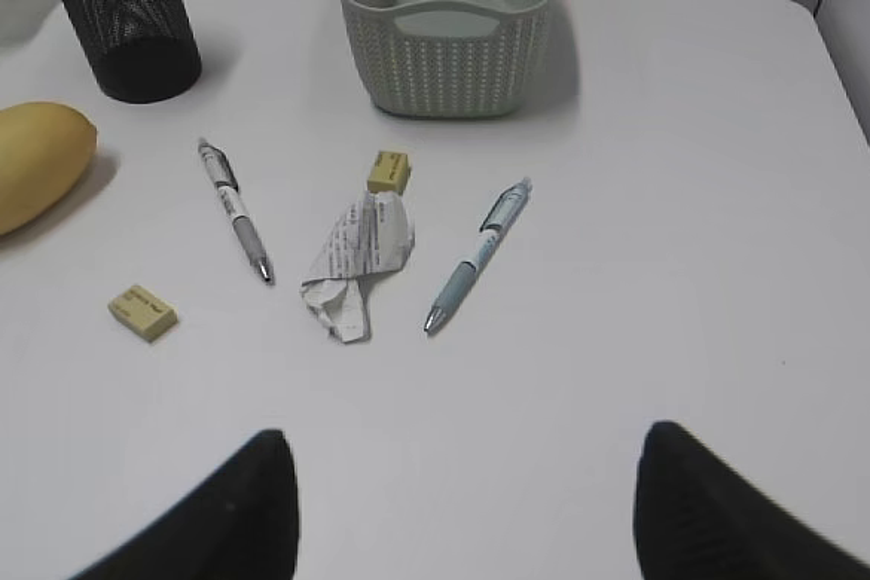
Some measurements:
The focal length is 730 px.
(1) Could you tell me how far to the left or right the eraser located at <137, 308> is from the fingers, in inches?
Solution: left: 7.1
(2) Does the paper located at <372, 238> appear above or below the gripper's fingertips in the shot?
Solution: above
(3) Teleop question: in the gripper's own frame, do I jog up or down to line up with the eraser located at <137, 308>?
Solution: down
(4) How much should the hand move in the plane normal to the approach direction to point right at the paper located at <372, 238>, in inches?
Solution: left: 2.1, then down: 2.2
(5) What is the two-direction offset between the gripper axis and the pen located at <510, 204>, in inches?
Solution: right: 1.3, then down: 1.9
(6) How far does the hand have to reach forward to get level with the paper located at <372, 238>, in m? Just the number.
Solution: 0.315
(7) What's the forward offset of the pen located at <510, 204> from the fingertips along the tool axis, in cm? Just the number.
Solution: 36.5
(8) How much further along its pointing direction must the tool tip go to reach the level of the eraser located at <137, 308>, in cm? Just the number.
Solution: 28.3
